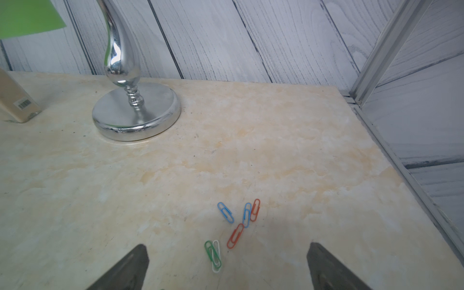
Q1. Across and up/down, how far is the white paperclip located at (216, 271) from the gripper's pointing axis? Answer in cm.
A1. 1.3 cm to the left, then 7.4 cm down

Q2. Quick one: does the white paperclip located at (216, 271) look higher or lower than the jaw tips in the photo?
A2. lower

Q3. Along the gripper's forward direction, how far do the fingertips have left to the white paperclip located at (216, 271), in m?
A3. 0.030 m

